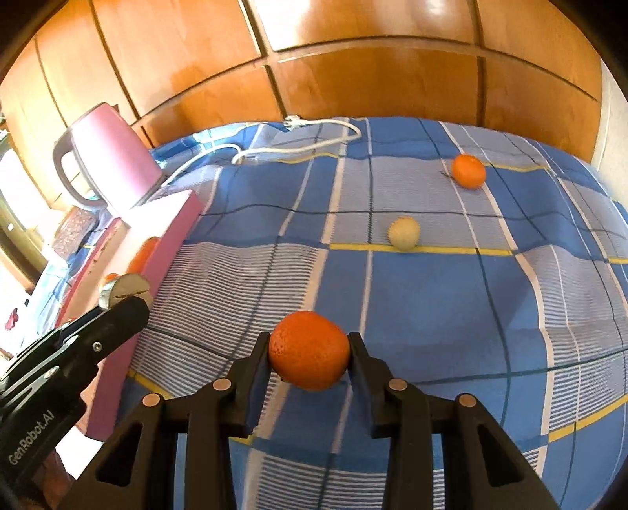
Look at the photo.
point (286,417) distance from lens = 5 inches
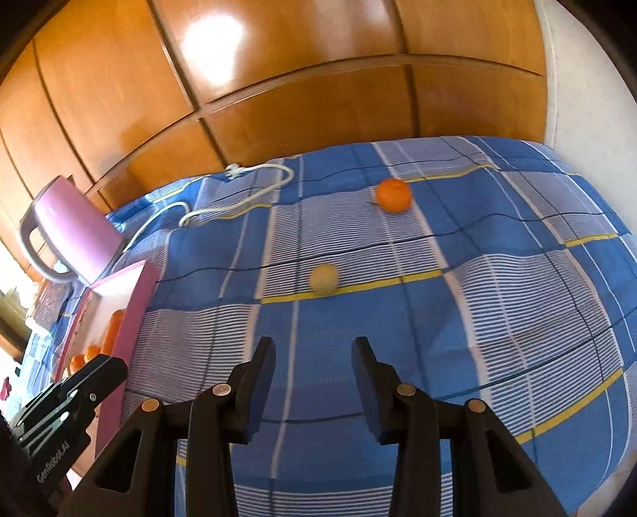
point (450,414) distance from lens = 3 inches
